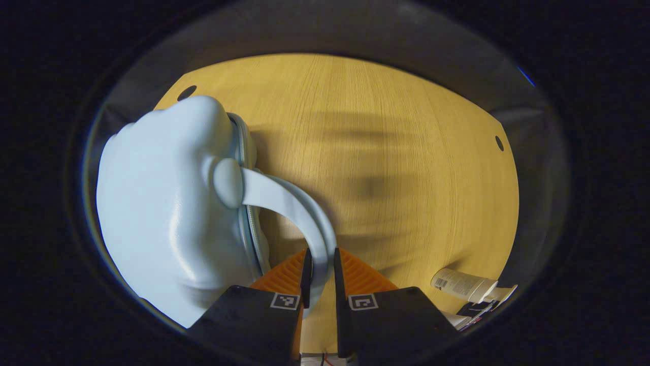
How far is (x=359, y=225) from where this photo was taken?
181 mm

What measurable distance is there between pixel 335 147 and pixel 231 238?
6.38 inches

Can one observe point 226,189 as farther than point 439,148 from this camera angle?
No

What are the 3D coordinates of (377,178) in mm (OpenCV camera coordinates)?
(65, -11, 195)

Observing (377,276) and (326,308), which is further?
(326,308)

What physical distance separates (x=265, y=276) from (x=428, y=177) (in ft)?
0.773

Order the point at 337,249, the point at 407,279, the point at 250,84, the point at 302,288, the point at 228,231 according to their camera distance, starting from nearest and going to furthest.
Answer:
1. the point at 302,288
2. the point at 228,231
3. the point at 337,249
4. the point at 407,279
5. the point at 250,84

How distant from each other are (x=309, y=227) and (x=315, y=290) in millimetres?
67

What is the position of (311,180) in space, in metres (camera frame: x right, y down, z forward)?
(-0.017, -0.008, 0.187)

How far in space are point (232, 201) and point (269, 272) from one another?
6.1 centimetres

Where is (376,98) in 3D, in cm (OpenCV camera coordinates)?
(8.4, -16.3, 22.2)

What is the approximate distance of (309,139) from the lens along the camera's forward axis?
198mm

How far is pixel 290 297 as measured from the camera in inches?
2.44

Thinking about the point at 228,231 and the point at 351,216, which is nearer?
the point at 228,231

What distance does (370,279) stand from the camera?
8.6 cm

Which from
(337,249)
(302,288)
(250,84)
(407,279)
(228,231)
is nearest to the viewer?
(302,288)

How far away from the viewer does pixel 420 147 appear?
21.0cm

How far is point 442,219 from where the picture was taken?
0.627 ft

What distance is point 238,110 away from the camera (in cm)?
20.1

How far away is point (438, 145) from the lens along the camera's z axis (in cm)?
21.5

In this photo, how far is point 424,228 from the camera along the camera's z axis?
186mm

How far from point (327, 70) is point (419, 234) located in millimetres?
343

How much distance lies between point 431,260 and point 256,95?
396 mm
